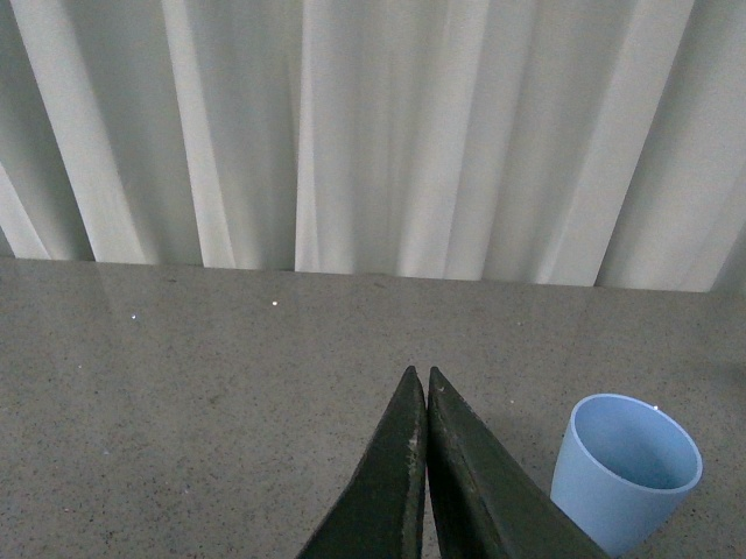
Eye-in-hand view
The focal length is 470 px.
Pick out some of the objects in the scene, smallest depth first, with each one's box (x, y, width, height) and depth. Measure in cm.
- light blue cup: [551, 394, 152, 163], 33.9 cm
- white curtain: [0, 0, 746, 291], 55.7 cm

